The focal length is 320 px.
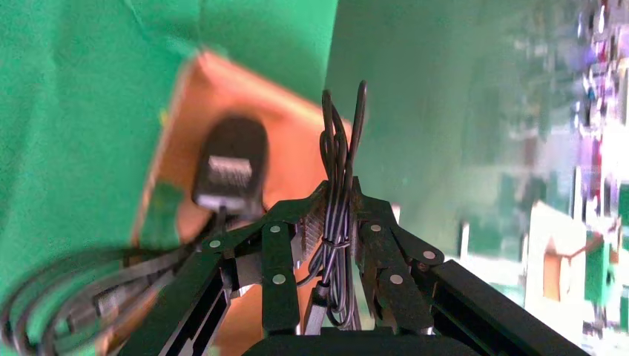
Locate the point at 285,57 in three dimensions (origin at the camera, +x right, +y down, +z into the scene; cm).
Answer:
(-3.6, -14.8, 38.3)

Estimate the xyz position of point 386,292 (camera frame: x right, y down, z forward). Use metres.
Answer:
(0.018, 0.028, 0.083)

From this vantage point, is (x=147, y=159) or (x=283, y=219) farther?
(x=147, y=159)

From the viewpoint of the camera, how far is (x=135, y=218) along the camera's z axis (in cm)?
27.0

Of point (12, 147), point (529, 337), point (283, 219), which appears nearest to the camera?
point (529, 337)

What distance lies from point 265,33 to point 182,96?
0.457ft

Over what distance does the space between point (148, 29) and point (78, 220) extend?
0.169 metres

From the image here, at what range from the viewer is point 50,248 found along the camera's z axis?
233 millimetres

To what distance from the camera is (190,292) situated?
3.32 inches

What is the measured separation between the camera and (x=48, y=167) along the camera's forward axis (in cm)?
23.3

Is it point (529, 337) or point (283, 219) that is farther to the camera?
point (283, 219)

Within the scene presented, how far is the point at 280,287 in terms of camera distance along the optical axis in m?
0.086

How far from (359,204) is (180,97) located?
211 millimetres

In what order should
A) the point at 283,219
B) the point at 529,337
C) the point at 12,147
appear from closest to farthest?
the point at 529,337
the point at 283,219
the point at 12,147

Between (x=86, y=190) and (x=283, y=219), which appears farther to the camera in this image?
(x=86, y=190)

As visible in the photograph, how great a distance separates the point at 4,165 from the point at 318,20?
0.356 metres

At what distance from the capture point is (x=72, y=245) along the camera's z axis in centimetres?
24.1

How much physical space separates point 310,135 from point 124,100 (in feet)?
0.639

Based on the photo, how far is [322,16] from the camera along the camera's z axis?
0.425m

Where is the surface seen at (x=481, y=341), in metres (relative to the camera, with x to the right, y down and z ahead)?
(0.042, 0.040, 0.081)

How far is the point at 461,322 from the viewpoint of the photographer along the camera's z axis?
0.284ft

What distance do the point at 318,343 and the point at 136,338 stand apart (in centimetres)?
4.1

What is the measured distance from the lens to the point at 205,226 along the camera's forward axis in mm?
290
